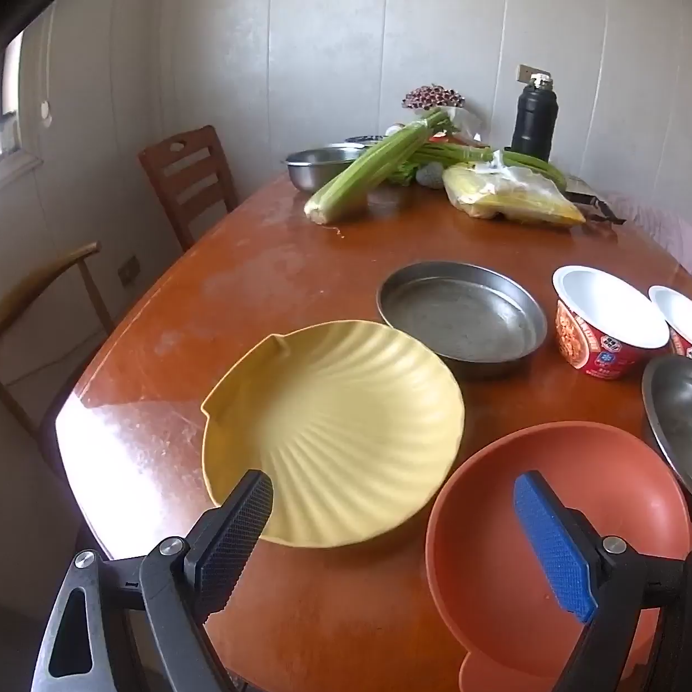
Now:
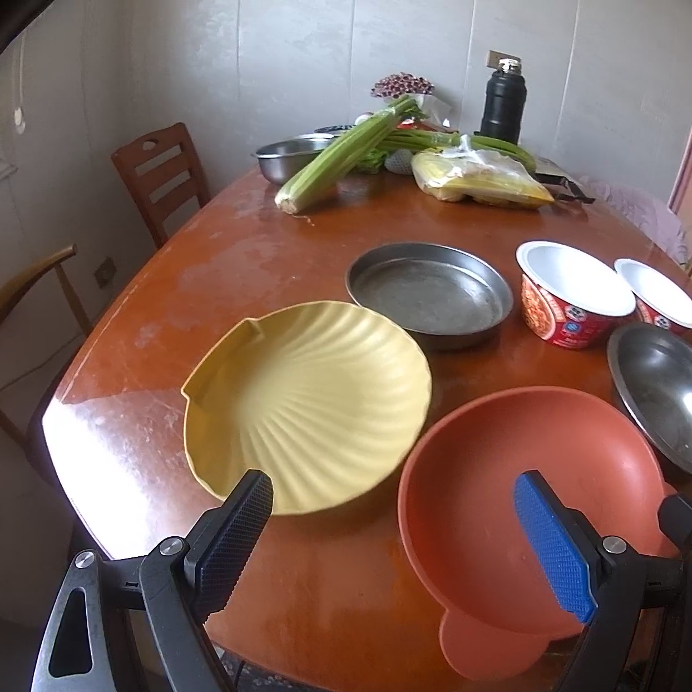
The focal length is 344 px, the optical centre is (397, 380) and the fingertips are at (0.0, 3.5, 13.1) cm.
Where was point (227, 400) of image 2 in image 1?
[249, 418]
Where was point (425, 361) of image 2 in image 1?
[457, 390]
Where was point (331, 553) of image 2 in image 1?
[352, 586]
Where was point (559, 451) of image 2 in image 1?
[589, 489]
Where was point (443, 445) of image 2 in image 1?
[474, 482]
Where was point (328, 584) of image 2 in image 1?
[346, 618]
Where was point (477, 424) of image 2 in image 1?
[509, 460]
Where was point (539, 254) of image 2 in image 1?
[574, 280]
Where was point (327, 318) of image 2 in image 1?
[356, 338]
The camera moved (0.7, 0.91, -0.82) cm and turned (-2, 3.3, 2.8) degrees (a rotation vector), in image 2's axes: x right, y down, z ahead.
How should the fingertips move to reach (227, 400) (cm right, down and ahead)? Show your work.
Match in image 1: (249, 418)
Lens distortion: too large to triangulate
Depth by eye ≈ 19.8 cm
Right of the camera ≈ -10.7 cm
Down from the camera ≈ 1.2 cm
From the fingertips = (right, down, depth) − fingertips = (-10.7, 1.2, 19.8) − (0.0, 3.5, 13.1) = (-10.7, -2.3, 6.7) cm
Is that point where the fingertips would close? no
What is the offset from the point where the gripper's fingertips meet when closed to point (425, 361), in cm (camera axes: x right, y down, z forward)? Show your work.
Match in image 1: (457, 390)
Lens distortion: small
With the camera's turn undone = (457, 390) rotated by (2, -3.3, -2.8) degrees = (437, 376)
Disparity in y = 376 − 361 = 15 px
Pixels from centre = 376 − 380 = -4 px
Depth = (focal length × move down − pixels from centre × move ahead) / disparity = (344 × 0.91 − (-4) × (-0.82)) / 15 = (313.04 − 3.28) / 15 = 309.76 / 15 = 20.7 cm
Right of the camera = (x − centre x) × depth / focal length = (425 − 397) × 20.7 / 344 = 1.7 cm
Down from the camera = (y − centre y) × depth / focal length = (361 − 380) × 20.7 / 344 = -1.1 cm
From the fingertips = (right, down, depth) − fingertips = (1.7, -1.1, 20.7) − (0.0, 3.5, 13.1) = (1.7, -4.6, 7.6) cm
Is that point where the fingertips would close? no
